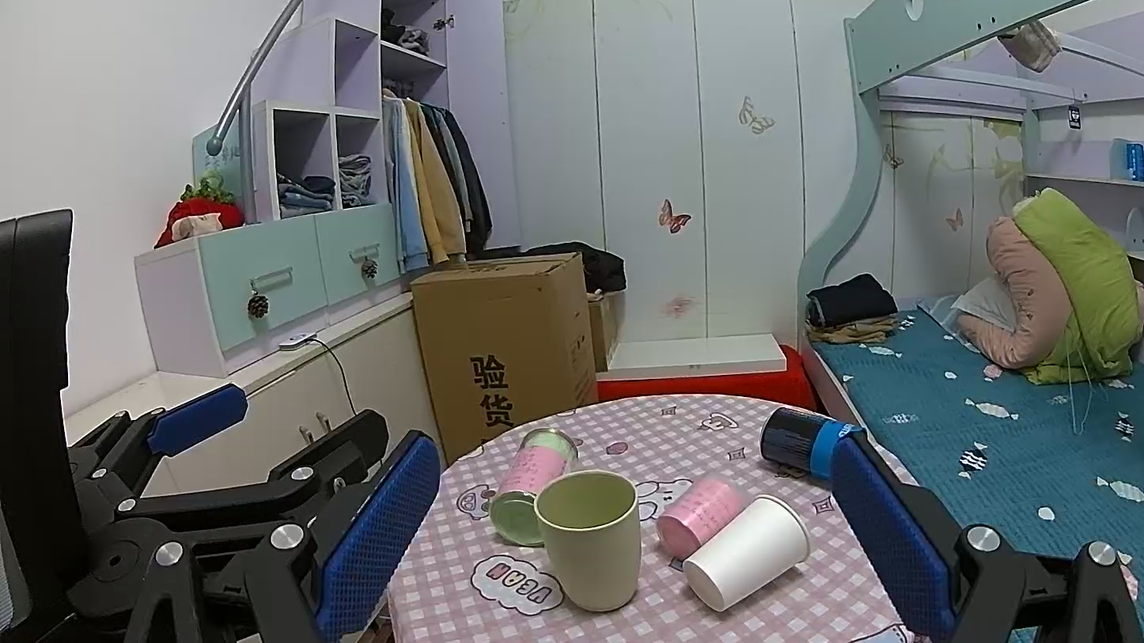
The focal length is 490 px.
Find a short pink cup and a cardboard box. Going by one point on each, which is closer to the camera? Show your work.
Short pink cup: at (696, 517), depth ~ 38.6 cm
Cardboard box: at (604, 307), depth ~ 175.5 cm
Compare the depths: 38.6 < 175.5
Answer: short pink cup
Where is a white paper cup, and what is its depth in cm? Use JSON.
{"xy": [762, 542], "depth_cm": 33.7}
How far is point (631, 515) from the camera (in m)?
0.33
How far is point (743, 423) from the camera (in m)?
0.64
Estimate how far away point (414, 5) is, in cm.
167.6
